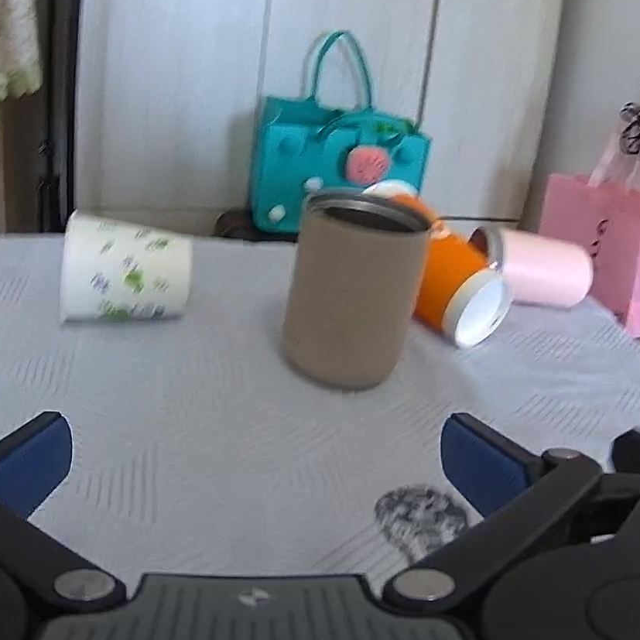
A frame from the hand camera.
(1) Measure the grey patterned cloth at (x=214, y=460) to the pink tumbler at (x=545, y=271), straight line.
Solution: Looks like 33.7 centimetres.
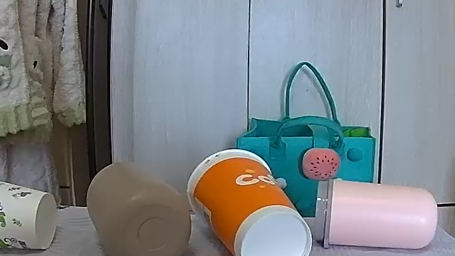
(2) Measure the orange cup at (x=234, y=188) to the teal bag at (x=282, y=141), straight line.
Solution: Looks like 53.5 centimetres.
